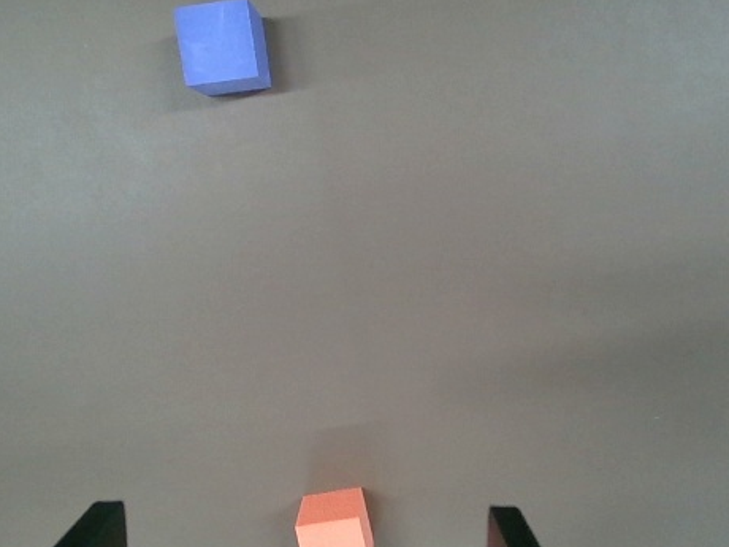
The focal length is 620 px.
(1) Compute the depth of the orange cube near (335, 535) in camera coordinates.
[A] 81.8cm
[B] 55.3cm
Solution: B
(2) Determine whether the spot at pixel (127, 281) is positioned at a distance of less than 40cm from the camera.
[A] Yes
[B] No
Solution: B
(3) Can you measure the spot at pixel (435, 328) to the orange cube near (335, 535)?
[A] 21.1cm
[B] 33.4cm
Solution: A
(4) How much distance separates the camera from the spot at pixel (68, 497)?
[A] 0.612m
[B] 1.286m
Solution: A
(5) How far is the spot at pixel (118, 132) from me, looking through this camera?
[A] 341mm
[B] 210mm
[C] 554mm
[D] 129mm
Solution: C
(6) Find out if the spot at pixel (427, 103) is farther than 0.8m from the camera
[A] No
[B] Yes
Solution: A
